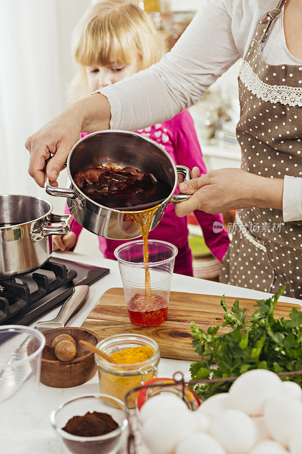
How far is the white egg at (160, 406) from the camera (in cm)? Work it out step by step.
Opposite edges: (138, 417), (184, 403)
True span ≈ 6.1 cm
Span in the image = √((184 - 138)² + (417 - 403)²) = 48 px
Focal length ≈ 470 px
Depth = focal length · true span / span in the image = 470 · 6.1 / 48 = 59.7 cm
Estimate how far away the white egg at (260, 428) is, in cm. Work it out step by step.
Opposite edges: (258, 416), (264, 439)
True span ≈ 3.0 cm
Span in the image = √((264 - 258)² + (439 - 416)²) = 24 px
Depth = focal length · true span / span in the image = 470 · 3.0 / 24 = 58.8 cm
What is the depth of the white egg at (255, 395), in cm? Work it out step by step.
Opposite edges: (267, 370), (238, 409)
True span ≈ 6.1 cm
Span in the image = √((267 - 238)² + (409 - 370)²) = 49 px
Depth = focal length · true span / span in the image = 470 · 6.1 / 49 = 58.5 cm
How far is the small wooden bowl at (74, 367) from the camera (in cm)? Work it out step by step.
Opposite edges: (68, 326), (68, 387)
True span ≈ 10.9 cm
Span in the image = 387 - 326 = 61 px
Depth = focal length · true span / span in the image = 470 · 10.9 / 61 = 84.0 cm
